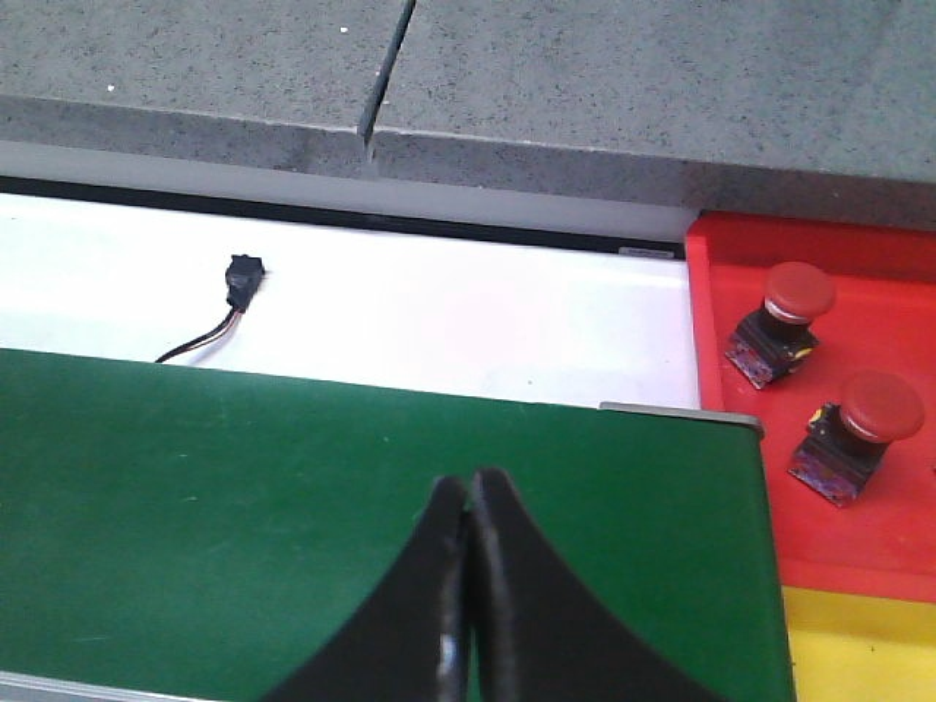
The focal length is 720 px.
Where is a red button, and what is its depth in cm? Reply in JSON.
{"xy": [882, 408], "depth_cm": 34.6}
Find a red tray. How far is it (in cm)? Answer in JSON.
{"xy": [872, 547], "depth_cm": 38.2}
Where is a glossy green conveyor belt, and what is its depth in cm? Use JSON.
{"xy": [199, 519], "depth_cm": 31.8}
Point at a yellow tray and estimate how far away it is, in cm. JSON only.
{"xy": [863, 650], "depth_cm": 35.2}
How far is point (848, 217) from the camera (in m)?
0.45
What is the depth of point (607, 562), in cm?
30.9
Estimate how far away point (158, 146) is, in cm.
47.6
